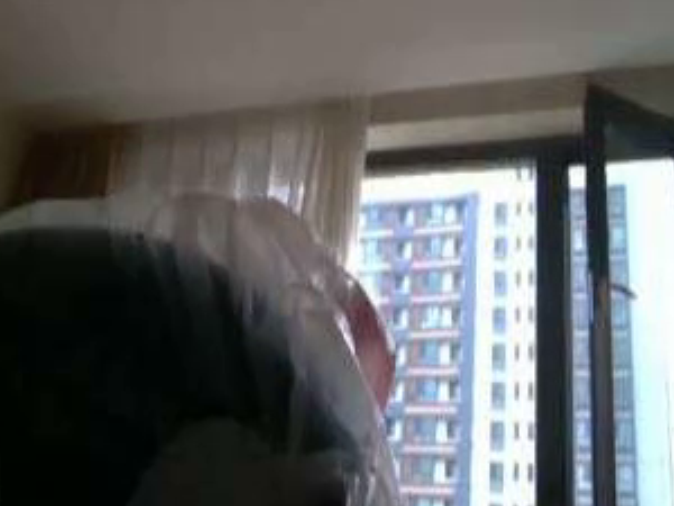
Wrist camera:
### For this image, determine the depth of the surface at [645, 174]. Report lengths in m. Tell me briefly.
Roughly 2.91 metres from the viewpoint.

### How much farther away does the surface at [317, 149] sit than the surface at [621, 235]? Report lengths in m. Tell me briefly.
About 0.43 metres further away.

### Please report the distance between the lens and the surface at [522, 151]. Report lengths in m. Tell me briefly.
Somewhere near 3.18 metres.

